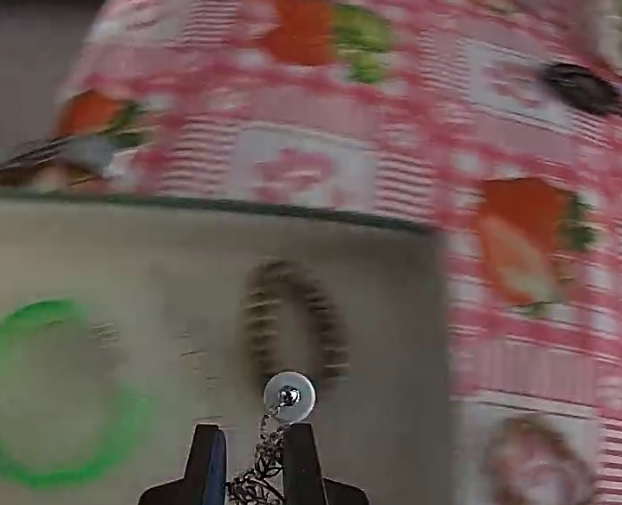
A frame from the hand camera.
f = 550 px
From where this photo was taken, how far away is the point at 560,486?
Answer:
217 millimeters or so.
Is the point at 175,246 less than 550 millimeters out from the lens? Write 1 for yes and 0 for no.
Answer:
1
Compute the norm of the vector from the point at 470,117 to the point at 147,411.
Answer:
Straight line: 242 millimeters.
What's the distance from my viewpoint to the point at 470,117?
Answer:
314 millimeters, roughly.
